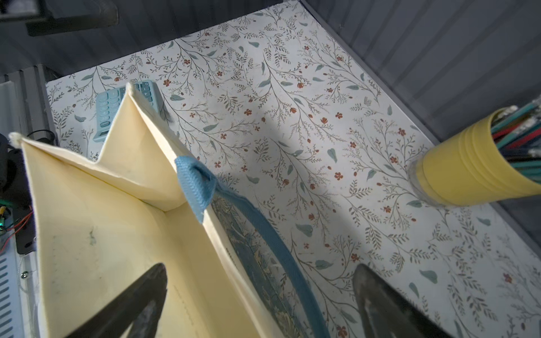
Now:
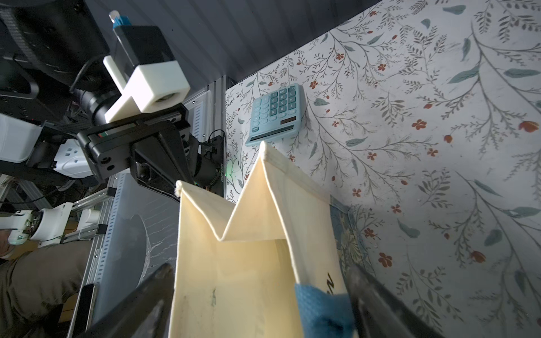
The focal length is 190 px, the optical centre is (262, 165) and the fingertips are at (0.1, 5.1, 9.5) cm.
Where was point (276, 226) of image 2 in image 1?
[153, 167]
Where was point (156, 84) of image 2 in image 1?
out of view
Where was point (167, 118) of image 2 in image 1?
out of view
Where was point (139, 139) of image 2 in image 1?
out of view
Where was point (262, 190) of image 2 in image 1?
[133, 123]
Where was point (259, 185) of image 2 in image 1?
[130, 116]
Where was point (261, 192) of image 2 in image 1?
[133, 125]
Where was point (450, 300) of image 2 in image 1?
[279, 211]
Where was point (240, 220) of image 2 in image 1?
[115, 148]
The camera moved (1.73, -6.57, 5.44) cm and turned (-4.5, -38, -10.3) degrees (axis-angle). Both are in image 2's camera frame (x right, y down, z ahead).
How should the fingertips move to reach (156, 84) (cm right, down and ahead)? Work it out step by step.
In image 1: out of view, so can't triangulate
Estimated depth: about 11.4 cm
Right of the camera: about -6.3 cm
Down from the camera: about -4.6 cm
Offset = (right, down, depth) - fingertips = (-6.3, -4.6, 11.4) - (0.1, 5.1, 9.5) = (-6.4, -9.7, 1.9) cm
Would the fingertips close on that exact spot? no
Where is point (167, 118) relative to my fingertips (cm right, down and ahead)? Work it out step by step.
In image 1: out of view, so can't triangulate
Estimated depth: about 20.3 cm
Right of the camera: about -10.1 cm
Down from the camera: about -4.8 cm
Offset = (right, down, depth) - fingertips = (-10.1, -4.8, 20.3) - (0.1, 5.1, 9.5) = (-10.2, -9.9, 10.8) cm
Would the fingertips close on that exact spot? no
